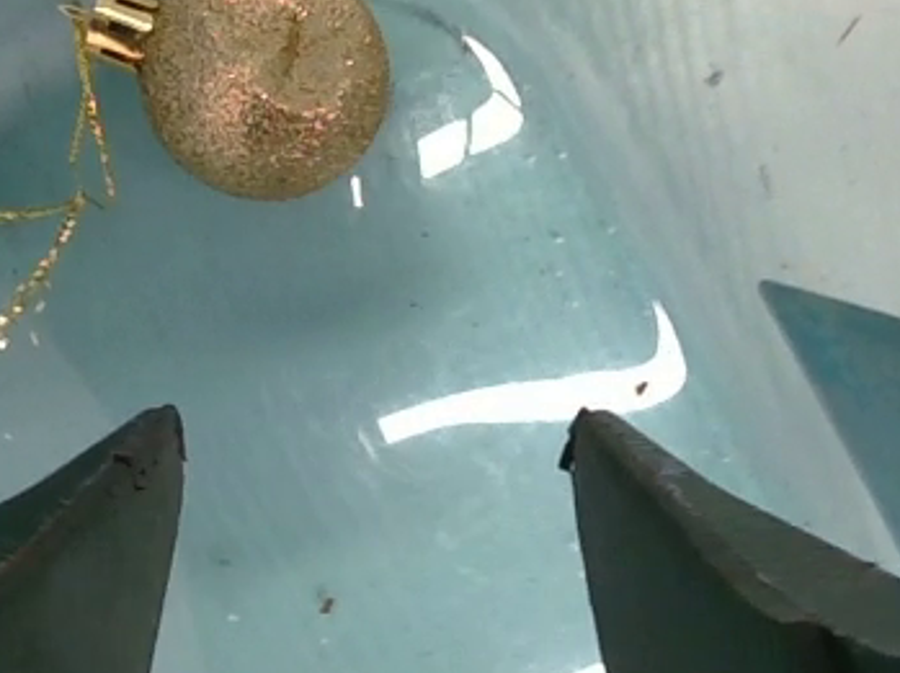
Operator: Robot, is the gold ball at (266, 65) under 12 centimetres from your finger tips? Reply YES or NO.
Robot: YES
